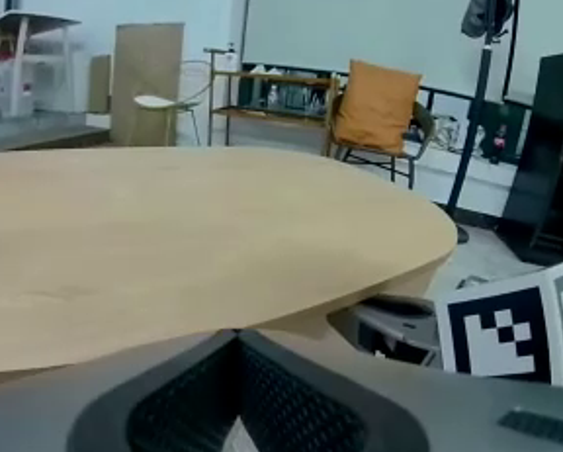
1. Tell me the distance from the camera to the orange chair located at (376, 104). A rough figure will do.
146 cm.
2. Estimate depth: point (268, 233). A rough figure will do.
31 cm.
3. Distance of point (235, 141) from the lens? A rough figure will do.
194 cm.
